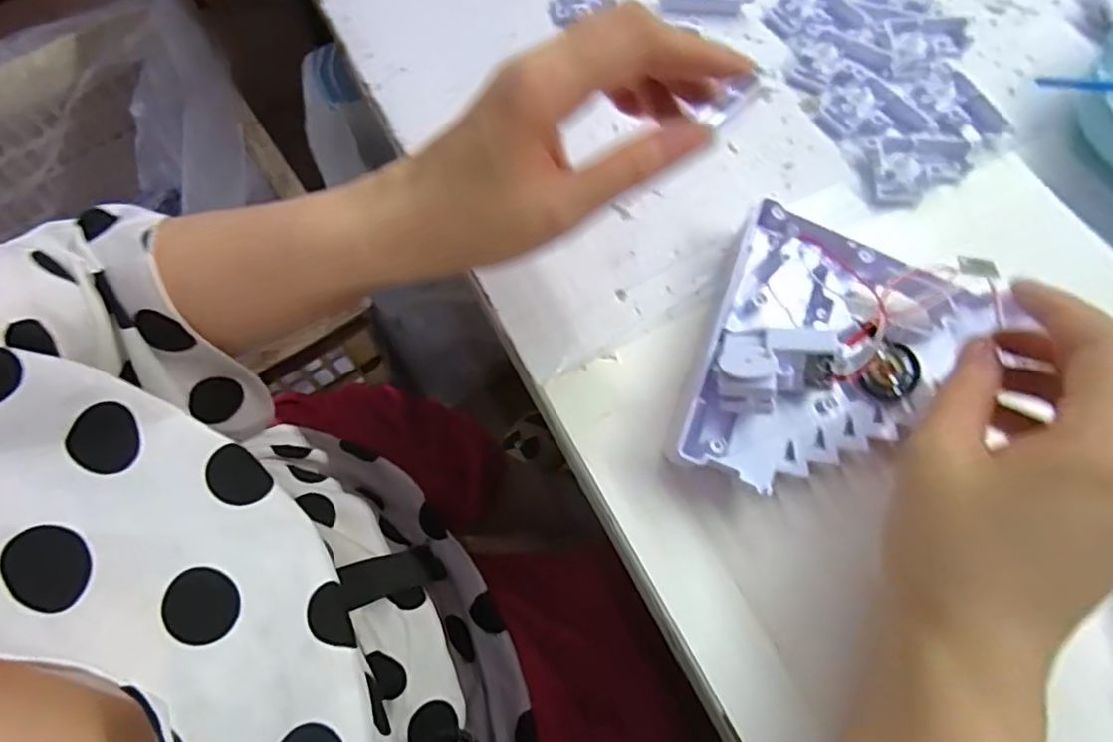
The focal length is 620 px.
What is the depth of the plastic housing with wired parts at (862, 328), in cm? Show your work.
Endpoints: (847, 237), (760, 495)
Real size ≈ 12.1 cm
Size in the image = sqrt((847 - 760)^2 + (495 - 237)^2) = 272 px
Distance from the camera = focal length * real size / size in the image = 620 * 12.1 / 272 = 27.6 cm
